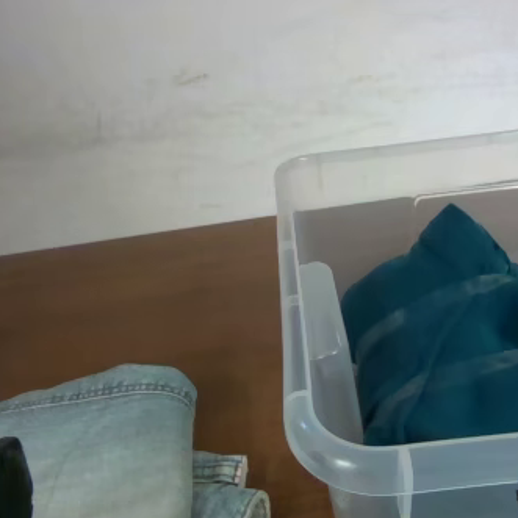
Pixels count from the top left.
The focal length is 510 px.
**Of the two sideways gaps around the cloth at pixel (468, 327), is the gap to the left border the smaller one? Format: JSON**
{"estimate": "no"}

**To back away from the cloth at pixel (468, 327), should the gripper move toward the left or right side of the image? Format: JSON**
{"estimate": "left"}

